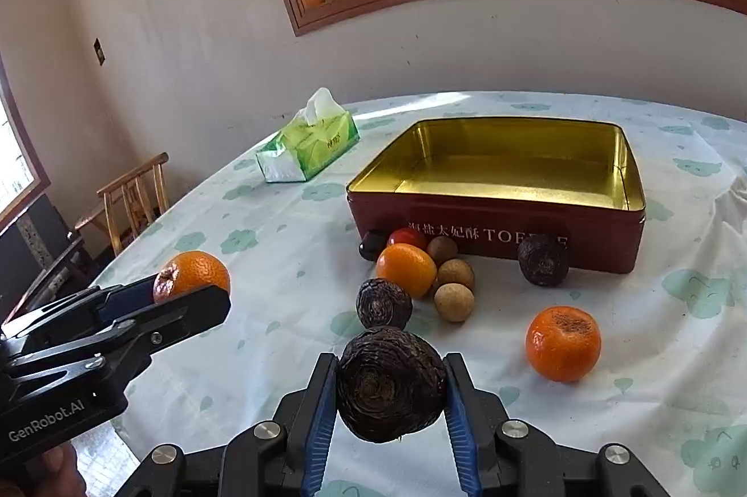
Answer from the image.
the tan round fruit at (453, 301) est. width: 24 mm
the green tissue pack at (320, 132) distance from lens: 461 mm
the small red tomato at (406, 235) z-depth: 259 mm
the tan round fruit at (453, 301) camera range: 210 mm
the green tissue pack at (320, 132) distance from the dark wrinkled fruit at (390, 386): 441 mm
